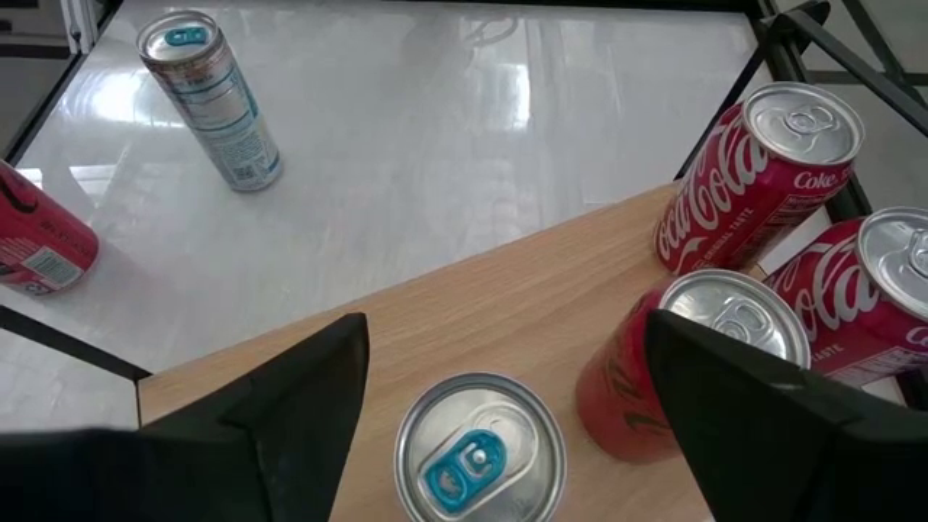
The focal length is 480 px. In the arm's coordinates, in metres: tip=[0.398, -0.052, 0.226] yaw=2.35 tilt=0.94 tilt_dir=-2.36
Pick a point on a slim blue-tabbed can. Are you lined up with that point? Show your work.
Slim blue-tabbed can: pixel (479, 450)
Going straight down, the gripper lands at: (494, 399)
Gap right in the picture ≈ -0.004 m
Gap up in the picture ≈ -0.014 m
Picture right, in the arm's axes = (cos(yaw), sin(yaw)) = (cos(2.35), sin(2.35)) = (-0.703, 0.711)
Picture up, in the arm's axes = (-sin(yaw), cos(yaw)) = (-0.711, -0.703)
Move = gap right × picture right + gap up × picture up = -0.004 × (-0.703, 0.711) + (-0.014) × (-0.711, -0.703) = (0.013, 0.007) m
Goal = tip + move = (0.398, -0.052) + (0.013, 0.007) = (0.411, -0.045) m
Distance to move = √(0.013² + 0.007²) = 0.015 m
Lined up (within 0.02 m)? 0.015 < 0.02, so yes
